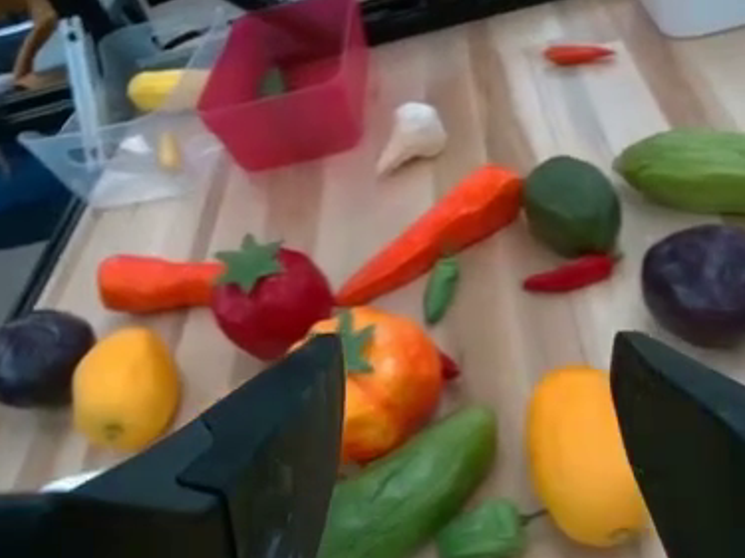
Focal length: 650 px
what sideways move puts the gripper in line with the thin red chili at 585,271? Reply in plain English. The sideways correction needed to align the end effector with the thin red chili at 585,271 is 83 mm to the right.
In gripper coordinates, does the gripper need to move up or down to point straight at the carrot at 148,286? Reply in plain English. In the gripper's frame, the vertical direction toward the carrot at 148,286 is down.
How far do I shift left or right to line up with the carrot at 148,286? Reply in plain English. Taken left-right from the claw, the carrot at 148,286 is located 197 mm to the left.
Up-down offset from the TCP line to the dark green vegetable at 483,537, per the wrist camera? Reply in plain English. Measured in the wrist cam image, the dark green vegetable at 483,537's vertical distance from the end effector's aim line is 153 mm down.
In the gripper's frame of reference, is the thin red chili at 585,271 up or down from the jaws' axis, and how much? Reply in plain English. For the arm to point straight at the thin red chili at 585,271, its up/down shift in the gripper's frame is 86 mm down.
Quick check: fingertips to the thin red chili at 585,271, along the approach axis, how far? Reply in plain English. For the fingertips to be even with the thin red chili at 585,271, the arm must advance 252 mm.
